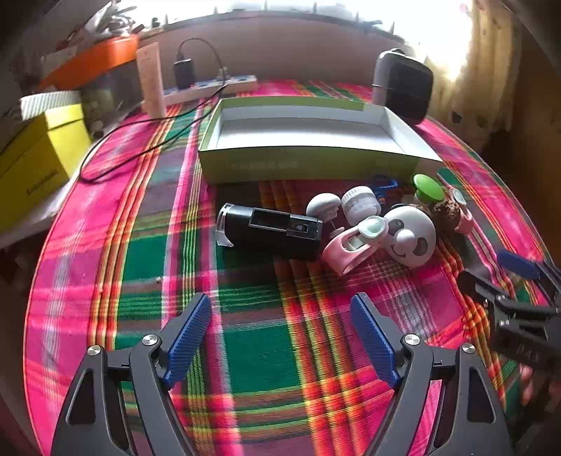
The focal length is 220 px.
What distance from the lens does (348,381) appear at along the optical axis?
0.094 m

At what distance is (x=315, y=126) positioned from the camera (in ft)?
0.839

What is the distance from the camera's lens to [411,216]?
0.131 meters

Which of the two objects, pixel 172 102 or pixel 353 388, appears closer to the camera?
pixel 353 388

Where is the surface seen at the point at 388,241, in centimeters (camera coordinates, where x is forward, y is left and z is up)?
(13.6, -7.4, -0.2)

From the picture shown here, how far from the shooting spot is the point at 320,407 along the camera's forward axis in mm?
86

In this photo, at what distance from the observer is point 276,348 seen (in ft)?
0.348

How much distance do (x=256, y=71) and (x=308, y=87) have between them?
0.609 feet

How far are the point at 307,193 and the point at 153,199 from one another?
139mm

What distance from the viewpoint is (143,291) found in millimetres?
121

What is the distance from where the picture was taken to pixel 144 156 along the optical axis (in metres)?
0.218

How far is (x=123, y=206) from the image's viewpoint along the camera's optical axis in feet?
0.547

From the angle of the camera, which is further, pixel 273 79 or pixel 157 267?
pixel 273 79

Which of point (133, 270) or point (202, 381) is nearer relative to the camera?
point (202, 381)

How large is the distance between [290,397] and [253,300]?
6.0 cm

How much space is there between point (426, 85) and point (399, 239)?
0.339 m

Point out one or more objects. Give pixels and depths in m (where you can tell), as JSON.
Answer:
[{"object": "white panda gadget", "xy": [408, 236], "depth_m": 0.126}, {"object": "yellow box", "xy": [38, 161]}, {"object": "cream tube", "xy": [153, 81], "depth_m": 0.234}, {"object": "grey fan heater", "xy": [403, 84], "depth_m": 0.249}, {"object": "empty green-and-white box", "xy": [315, 140]}, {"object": "black cable", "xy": [143, 152]}]

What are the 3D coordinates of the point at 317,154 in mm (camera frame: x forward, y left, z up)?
(165, -30, 68)
